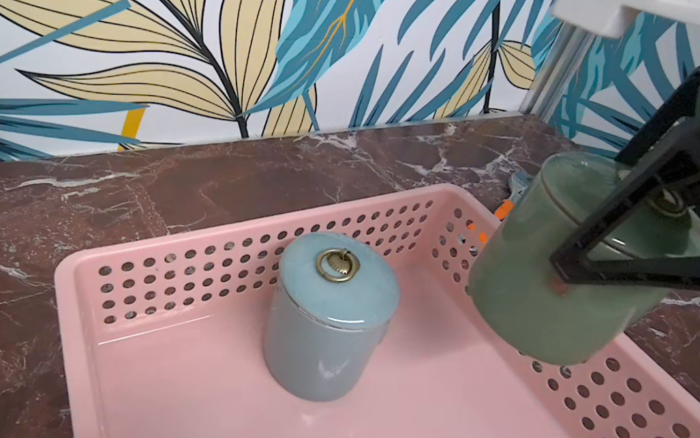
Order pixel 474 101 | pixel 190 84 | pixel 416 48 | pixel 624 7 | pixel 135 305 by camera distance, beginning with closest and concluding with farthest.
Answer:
pixel 624 7 → pixel 135 305 → pixel 190 84 → pixel 416 48 → pixel 474 101

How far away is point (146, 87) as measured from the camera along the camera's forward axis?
0.49m

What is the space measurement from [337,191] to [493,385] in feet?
0.80

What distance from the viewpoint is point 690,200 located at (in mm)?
211

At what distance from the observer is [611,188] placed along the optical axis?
0.27 meters

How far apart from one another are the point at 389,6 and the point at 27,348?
0.55m

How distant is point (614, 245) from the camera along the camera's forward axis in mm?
246

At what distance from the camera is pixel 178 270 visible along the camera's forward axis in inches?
12.13

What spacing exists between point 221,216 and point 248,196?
1.82 inches

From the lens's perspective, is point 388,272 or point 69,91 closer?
point 388,272

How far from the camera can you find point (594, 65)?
2.697 feet

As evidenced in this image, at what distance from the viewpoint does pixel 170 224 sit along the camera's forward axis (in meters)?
0.42

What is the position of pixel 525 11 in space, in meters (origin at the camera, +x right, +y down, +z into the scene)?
(0.245, -0.286, 0.760)

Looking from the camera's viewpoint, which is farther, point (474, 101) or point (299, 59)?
point (474, 101)

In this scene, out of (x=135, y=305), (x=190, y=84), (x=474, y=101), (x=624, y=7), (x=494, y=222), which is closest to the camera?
(x=624, y=7)

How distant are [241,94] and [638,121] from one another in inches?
23.11

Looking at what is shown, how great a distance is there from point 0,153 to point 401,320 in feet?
1.47

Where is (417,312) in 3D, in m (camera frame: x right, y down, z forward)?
(0.054, 0.077, 0.427)

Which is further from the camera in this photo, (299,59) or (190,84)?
(299,59)

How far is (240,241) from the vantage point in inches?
12.85

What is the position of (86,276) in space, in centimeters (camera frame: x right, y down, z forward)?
(-16.9, 3.5, 26.5)

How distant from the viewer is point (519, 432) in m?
0.37

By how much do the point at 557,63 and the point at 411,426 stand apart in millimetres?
679
